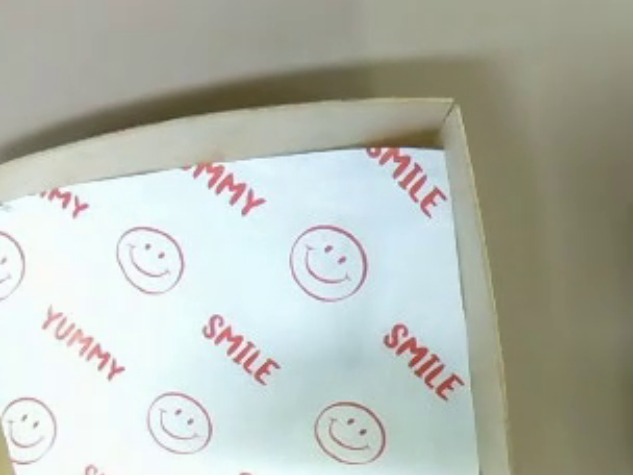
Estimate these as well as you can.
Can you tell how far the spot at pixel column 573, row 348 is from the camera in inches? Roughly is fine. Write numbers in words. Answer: six inches
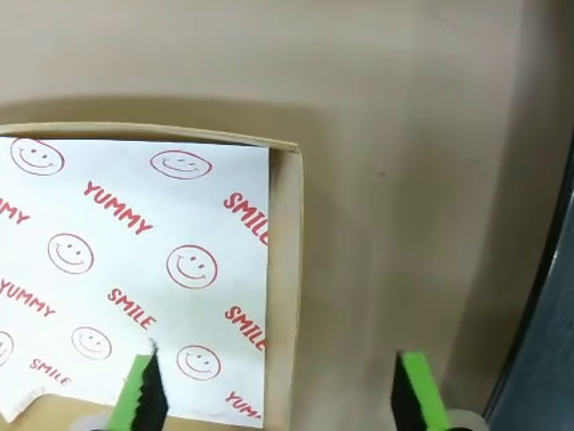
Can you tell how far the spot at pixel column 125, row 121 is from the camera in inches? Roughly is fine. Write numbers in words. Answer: six inches
